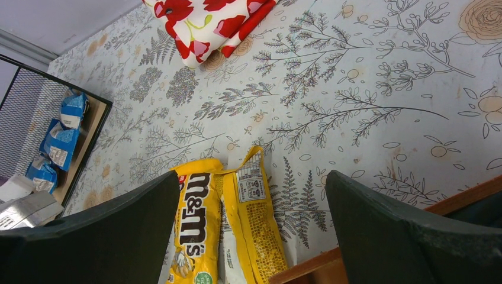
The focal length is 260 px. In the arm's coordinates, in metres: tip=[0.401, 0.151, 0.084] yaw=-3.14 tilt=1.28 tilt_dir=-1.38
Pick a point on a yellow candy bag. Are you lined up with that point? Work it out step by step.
Yellow candy bag: at (198, 222)
Where the gripper would land if lowered vertically: (303, 194)
Gap right in the picture ≈ -0.094 m
Gap up in the picture ≈ -0.020 m
Picture right, in the arm's axes = (cos(yaw), sin(yaw)) = (cos(-3.14), sin(-3.14)) = (-1.000, -0.002)
Picture up, in the arm's axes = (-sin(yaw), cos(yaw)) = (0.002, -1.000)
Move = gap right × picture right + gap up × picture up = -0.094 × (-1.000, -0.002) + (-0.020) × (0.002, -1.000) = (0.094, 0.020) m
Goal = tip + move = (0.401, 0.151) + (0.094, 0.020) = (0.495, 0.171) m
Distance to move = √(0.094² + 0.020²) = 0.096 m
Lined up (within 0.02 m)? 0.096 ≥ 0.02, so no
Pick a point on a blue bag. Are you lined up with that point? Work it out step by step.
Blue bag: at (58, 144)
Where the gripper would land if lowered vertically: (303, 194)
Gap right in the picture ≈ -0.385 m
Gap up in the picture ≈ 0.105 m
Picture right, in the arm's axes = (cos(yaw), sin(yaw)) = (cos(-3.14), sin(-3.14)) = (-1.000, -0.002)
Picture up, in the arm's axes = (-sin(yaw), cos(yaw)) = (0.002, -1.000)
Move = gap right × picture right + gap up × picture up = -0.385 × (-1.000, -0.002) + 0.105 × (0.002, -1.000) = (0.385, -0.104) m
Goal = tip + move = (0.401, 0.151) + (0.385, -0.104) = (0.786, 0.047) m
Distance to move = √(0.385² + (-0.104)²) = 0.399 m
Lined up (within 0.02 m)? 0.399 ≥ 0.02, so no
